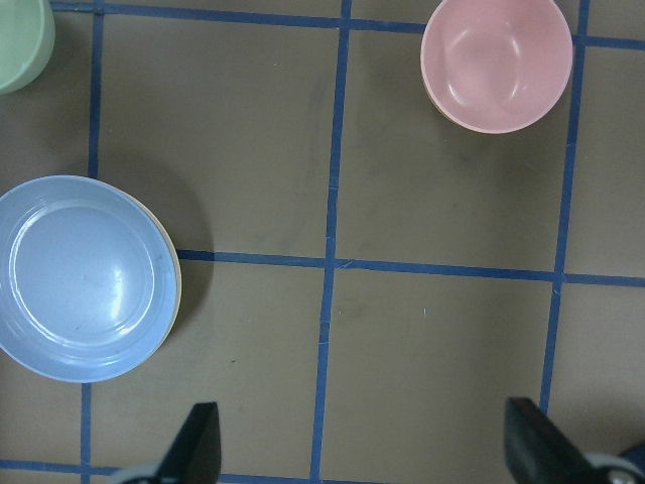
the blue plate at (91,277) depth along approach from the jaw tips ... 32 centimeters
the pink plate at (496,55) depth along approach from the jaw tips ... 32 centimeters
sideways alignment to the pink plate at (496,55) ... right: 16 centimeters
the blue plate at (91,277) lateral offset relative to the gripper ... left: 25 centimeters
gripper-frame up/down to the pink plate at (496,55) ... up: 21 centimeters
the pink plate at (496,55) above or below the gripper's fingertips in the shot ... above
